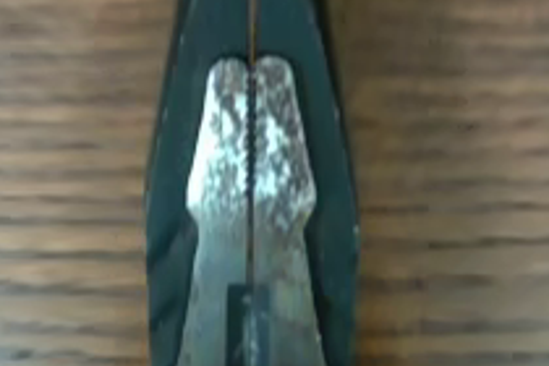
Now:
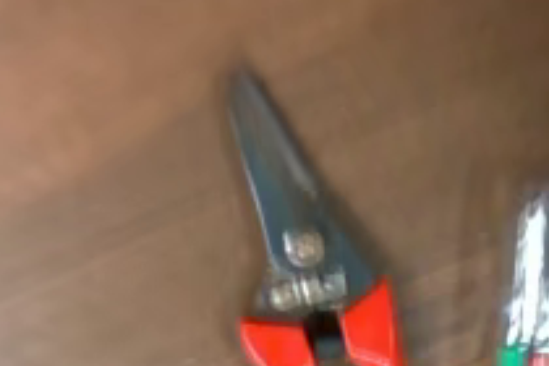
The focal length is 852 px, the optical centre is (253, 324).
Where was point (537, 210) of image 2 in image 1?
out of view
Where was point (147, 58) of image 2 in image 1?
out of view
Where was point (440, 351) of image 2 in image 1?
out of view
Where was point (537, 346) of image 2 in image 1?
out of view
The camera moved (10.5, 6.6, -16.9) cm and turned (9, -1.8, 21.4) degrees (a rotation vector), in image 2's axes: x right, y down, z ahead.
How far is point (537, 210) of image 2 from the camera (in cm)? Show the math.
Same point in image 1: out of view, so can't triangulate
Estimated depth ≈ 27.3 cm
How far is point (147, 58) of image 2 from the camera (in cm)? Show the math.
Same point in image 1: out of view, so can't triangulate
Estimated depth ≈ 25.3 cm
